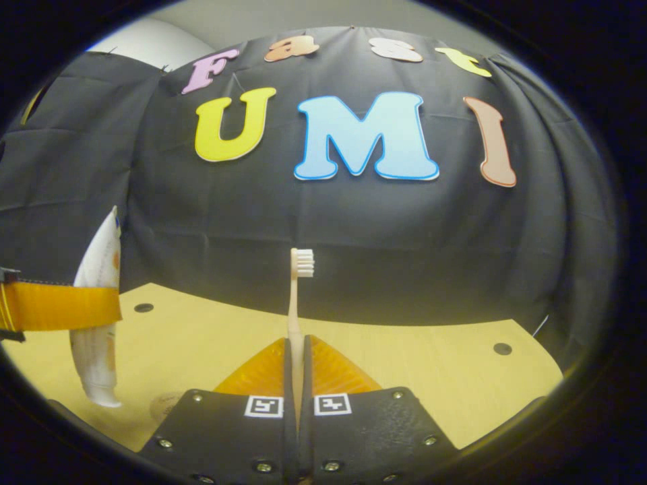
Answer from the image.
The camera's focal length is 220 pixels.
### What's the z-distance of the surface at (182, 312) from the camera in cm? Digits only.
41.0

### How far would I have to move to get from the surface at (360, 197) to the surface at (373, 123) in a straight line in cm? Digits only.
22.3

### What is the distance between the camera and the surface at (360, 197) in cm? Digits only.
49.6

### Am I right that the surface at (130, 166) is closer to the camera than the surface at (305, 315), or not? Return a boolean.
False

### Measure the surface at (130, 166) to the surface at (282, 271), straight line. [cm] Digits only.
90.4

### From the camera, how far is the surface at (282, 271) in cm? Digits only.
54.2

